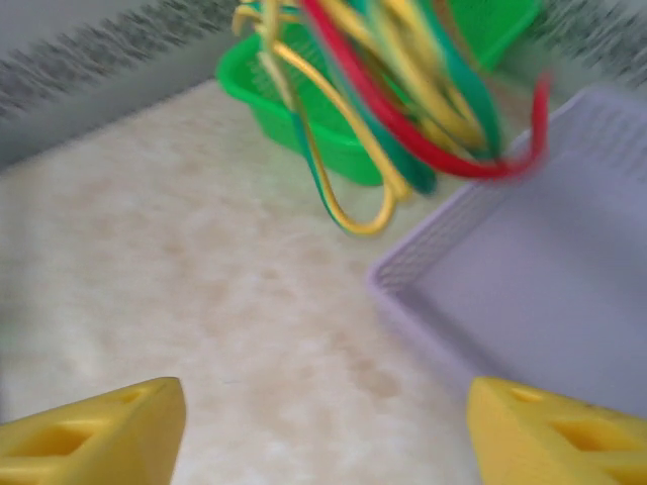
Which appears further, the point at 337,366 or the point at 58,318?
the point at 58,318

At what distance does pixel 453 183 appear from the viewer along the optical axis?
0.453 m

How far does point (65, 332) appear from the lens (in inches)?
15.38

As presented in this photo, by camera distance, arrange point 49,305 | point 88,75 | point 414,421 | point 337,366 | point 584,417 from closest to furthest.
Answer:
1. point 584,417
2. point 414,421
3. point 337,366
4. point 49,305
5. point 88,75

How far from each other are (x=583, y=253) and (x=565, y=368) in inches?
4.80

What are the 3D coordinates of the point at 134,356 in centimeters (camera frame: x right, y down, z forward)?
(-17.6, 10.2, 36.9)

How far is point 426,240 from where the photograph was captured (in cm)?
34.8

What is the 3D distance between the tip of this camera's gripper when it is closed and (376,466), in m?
0.246

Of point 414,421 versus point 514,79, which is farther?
point 514,79

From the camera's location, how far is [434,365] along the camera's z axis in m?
0.336

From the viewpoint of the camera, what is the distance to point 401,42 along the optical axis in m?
0.103

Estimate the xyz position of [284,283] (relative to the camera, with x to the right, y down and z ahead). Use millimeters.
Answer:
(-39, 36, 398)

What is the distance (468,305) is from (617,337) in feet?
0.397

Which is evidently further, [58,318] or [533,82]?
[533,82]

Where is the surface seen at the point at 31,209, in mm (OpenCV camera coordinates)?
(-369, -47, 498)

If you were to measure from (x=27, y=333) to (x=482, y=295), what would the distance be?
0.446 metres

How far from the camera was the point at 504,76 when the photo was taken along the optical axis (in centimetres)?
55.5

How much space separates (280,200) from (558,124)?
312 millimetres

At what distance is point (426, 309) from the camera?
364mm

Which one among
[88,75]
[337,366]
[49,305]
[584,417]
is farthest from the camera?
[88,75]

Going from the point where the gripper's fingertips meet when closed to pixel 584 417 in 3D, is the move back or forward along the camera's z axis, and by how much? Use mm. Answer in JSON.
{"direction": "back", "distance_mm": 23}

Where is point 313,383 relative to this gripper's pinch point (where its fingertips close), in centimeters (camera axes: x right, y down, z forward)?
(-0.9, 8.1, 24.5)

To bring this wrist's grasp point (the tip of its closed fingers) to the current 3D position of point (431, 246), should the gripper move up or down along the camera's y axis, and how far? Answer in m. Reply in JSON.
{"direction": "up", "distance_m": 0.036}

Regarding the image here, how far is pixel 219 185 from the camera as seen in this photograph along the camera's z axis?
48.7cm

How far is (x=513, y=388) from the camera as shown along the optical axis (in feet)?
0.269

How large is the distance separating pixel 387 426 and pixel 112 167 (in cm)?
46.8

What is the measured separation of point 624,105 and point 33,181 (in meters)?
0.702
